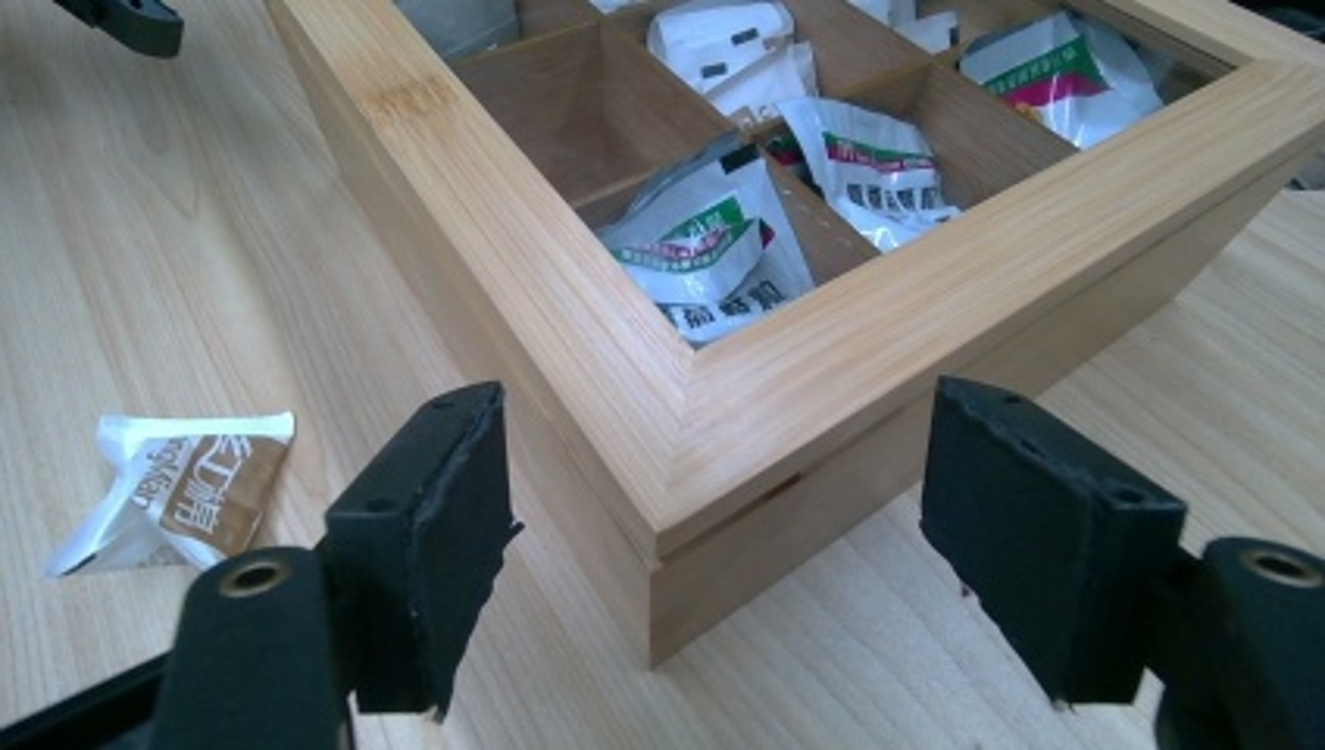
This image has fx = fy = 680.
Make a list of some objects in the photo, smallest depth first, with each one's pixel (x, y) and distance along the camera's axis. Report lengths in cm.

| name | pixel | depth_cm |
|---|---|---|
| wooden compartment box | [682, 479] | 10.2 |
| white green snack packet | [710, 239] | 16.2 |
| white green snack packet | [192, 492] | 17.4 |
| white green snack packet | [876, 170] | 18.5 |
| white green snack packet | [1076, 76] | 21.2 |

